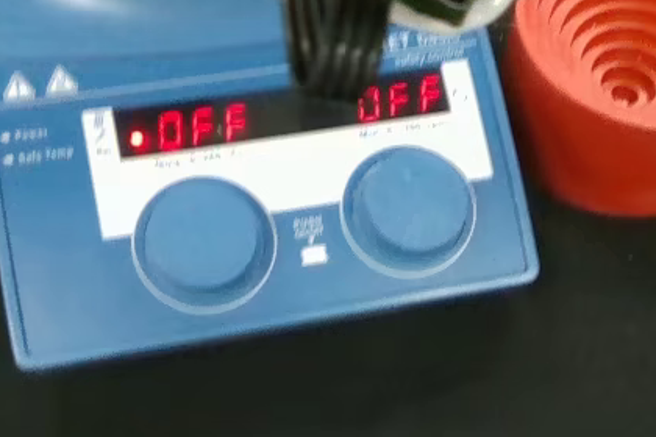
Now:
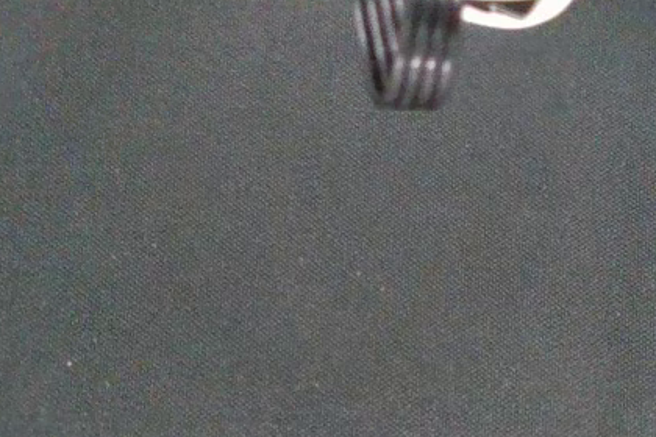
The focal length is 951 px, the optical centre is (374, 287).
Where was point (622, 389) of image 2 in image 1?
out of view
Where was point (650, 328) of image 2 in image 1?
out of view
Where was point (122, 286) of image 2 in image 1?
out of view
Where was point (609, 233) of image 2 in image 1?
out of view
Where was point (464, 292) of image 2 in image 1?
out of view
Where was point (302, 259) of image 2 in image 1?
out of view
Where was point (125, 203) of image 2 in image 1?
out of view
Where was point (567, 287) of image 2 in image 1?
out of view
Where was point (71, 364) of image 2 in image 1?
out of view
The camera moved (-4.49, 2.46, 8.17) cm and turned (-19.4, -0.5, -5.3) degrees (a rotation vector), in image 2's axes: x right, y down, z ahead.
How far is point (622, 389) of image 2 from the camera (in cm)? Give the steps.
In image 1: out of view, so can't triangulate
Depth by eye ≈ 20.3 cm
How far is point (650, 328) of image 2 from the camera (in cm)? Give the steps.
In image 1: out of view, so can't triangulate
Depth by eye ≈ 20.5 cm
